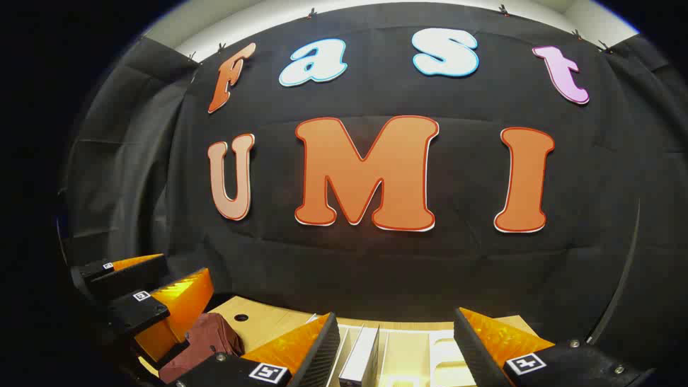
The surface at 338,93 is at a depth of 0.576 m.
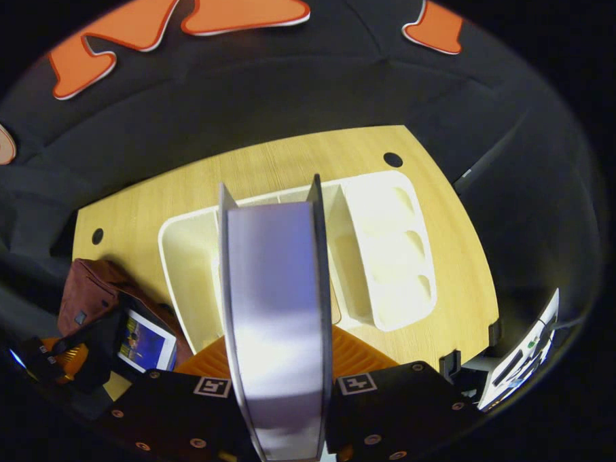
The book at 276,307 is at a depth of 0.075 m.
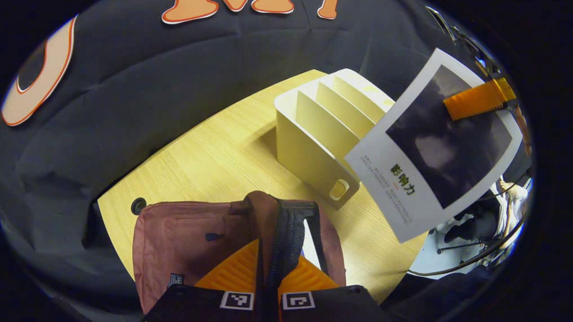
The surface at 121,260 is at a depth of 0.234 m.
